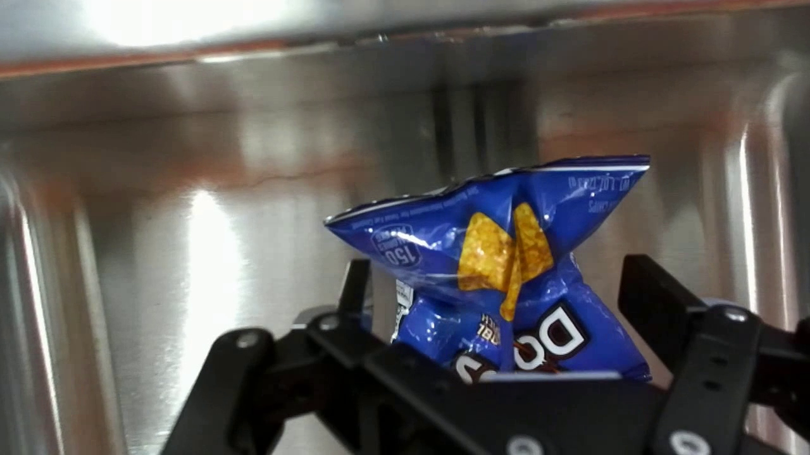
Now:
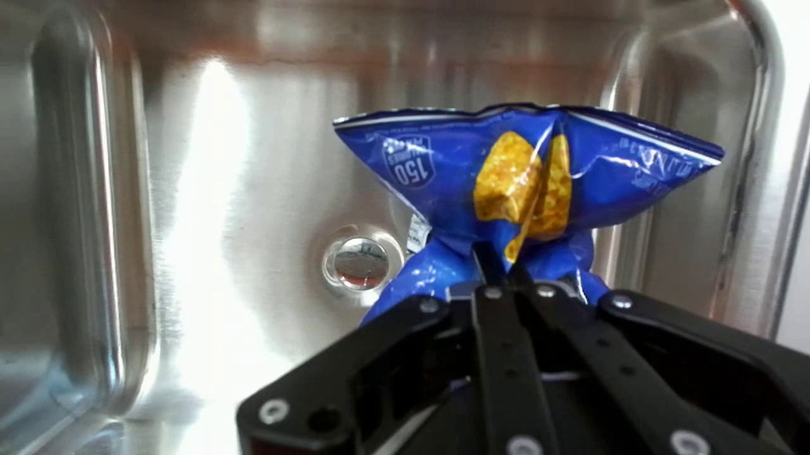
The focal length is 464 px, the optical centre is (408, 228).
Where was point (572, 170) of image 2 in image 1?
moved
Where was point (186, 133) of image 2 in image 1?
[161, 293]
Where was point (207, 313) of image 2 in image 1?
out of view
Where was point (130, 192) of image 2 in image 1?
[89, 391]
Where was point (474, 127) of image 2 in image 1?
moved
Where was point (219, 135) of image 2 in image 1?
[206, 289]
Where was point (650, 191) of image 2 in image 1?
moved
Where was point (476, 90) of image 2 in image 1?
hidden
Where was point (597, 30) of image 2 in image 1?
[705, 73]
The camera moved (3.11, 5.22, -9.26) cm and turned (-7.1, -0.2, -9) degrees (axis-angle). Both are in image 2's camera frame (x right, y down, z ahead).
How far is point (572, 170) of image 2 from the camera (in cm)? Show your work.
Match in image 1: it moved, so can't triangulate
Depth by eye ≈ 14.4 cm
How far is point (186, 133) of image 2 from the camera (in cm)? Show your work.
Match in image 1: (161, 293)
Lens distortion: small
Without the rotation = (161, 293) rotated by (7.1, 0.2, 9) degrees = (162, 196)
Disparity in y = 196 − 133 = 63 px
Pixels from centre = 196 − 228 = -32 px
Depth = (focal length × move down − pixels from centre × move ahead) ÷ disparity = (464 × 5.22 − (-32) × (-9.26)) ÷ 63 = (2422.08 − 296.32) ÷ 63 = 2125.76 ÷ 63 = 33.7 cm
